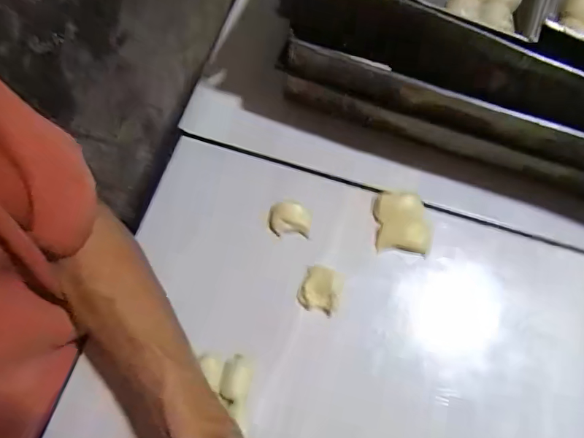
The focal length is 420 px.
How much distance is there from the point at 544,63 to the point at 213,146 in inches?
13.26

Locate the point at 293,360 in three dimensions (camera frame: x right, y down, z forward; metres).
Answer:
(0.001, 0.148, 0.440)

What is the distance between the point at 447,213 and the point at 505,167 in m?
0.08

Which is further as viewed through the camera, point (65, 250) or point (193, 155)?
point (193, 155)

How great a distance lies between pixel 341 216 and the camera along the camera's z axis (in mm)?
463

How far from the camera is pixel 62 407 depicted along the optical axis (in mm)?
402

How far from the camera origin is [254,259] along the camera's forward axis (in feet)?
1.49

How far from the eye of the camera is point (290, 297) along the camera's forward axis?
1.456 feet

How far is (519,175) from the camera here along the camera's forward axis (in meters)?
0.47

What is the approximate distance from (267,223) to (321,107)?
14.4 cm

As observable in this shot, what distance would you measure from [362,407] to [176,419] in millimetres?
210

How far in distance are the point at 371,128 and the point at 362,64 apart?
3.62 inches

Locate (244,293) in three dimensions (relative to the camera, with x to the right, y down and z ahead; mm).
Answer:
(-50, 80, 450)

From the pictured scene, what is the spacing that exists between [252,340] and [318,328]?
0.07m

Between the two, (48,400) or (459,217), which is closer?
(48,400)

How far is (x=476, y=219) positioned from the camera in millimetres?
469

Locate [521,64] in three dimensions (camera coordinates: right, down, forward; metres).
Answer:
(0.187, -0.126, 0.343)

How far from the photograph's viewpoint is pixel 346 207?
46.8 cm

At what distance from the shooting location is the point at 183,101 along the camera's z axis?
0.49 meters

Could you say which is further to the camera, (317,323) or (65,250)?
(317,323)

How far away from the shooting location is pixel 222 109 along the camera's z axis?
0.49m

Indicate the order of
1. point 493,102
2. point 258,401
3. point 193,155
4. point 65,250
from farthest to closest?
point 193,155, point 258,401, point 493,102, point 65,250

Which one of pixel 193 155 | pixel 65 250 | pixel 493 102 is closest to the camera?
pixel 65 250
